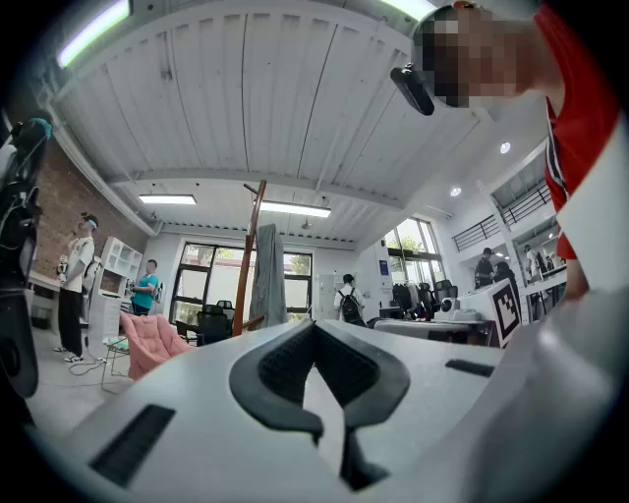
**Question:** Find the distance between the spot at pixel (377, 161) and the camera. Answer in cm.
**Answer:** Approximately 182.6 centimeters.

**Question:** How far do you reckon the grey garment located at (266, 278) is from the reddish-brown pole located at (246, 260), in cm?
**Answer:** Approximately 10.8 centimeters.

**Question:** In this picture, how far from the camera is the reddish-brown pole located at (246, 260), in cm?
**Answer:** Approximately 55.4 centimeters.

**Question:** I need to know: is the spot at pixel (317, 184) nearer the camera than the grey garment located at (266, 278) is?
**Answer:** Nope.

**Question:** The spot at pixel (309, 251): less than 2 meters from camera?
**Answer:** Nope.

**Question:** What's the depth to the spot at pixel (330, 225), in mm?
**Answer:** Approximately 3467 millimeters.

